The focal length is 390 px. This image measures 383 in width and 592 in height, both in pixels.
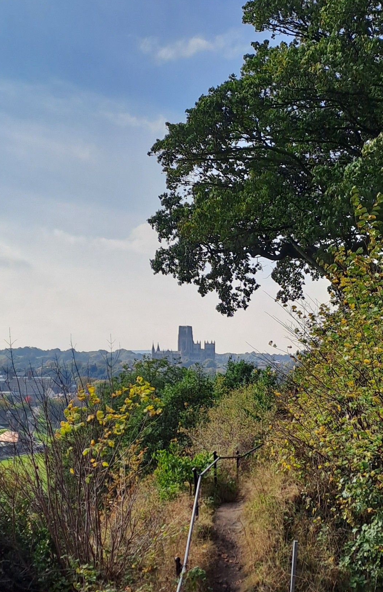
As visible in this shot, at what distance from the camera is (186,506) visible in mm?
5498

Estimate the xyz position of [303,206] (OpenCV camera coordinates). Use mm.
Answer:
(2757, -2203, 9387)

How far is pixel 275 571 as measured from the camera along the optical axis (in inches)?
154

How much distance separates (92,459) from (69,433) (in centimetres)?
39

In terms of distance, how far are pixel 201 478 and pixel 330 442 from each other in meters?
2.66

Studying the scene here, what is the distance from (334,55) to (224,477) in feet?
27.0

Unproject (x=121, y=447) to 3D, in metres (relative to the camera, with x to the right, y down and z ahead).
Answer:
(-1.14, 2.48, 6.59)

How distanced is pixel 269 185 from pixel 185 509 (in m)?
7.59

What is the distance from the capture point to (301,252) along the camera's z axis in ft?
33.2

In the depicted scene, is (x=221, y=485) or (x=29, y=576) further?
(x=221, y=485)

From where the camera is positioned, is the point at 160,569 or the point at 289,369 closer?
the point at 160,569

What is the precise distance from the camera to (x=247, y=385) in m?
11.8

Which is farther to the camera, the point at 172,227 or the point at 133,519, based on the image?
the point at 172,227

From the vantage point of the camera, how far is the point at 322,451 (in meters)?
4.02

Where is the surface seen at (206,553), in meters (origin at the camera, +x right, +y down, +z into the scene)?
(0.18, 2.89, 4.51)

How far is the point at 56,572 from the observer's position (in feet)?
13.2

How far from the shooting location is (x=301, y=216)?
934 cm

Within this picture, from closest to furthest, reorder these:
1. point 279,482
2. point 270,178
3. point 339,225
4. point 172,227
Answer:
point 279,482
point 339,225
point 270,178
point 172,227

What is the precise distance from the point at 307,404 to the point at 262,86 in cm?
765

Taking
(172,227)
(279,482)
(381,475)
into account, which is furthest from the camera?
(172,227)

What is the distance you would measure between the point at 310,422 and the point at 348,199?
504 cm

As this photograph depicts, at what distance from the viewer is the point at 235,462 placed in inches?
274

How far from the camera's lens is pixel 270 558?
408cm
